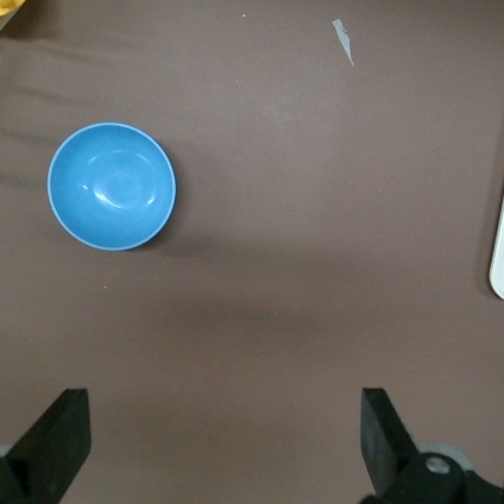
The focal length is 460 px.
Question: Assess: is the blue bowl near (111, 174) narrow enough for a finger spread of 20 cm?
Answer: Yes.

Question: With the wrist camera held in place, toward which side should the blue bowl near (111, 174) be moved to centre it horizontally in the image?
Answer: Right.

